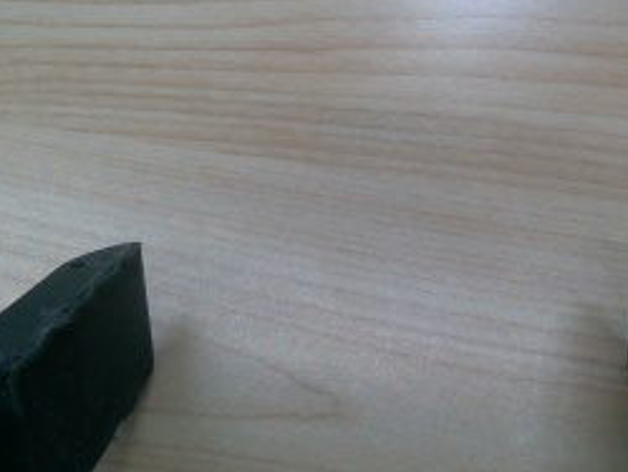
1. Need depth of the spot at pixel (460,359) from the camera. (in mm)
about 99 mm
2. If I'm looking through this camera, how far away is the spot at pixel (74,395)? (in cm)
about 6.8 cm
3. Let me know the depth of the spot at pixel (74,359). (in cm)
about 6.8 cm
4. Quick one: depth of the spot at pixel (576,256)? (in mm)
about 107 mm
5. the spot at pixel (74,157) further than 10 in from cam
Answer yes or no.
no
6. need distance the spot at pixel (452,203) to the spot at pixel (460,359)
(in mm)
about 33 mm
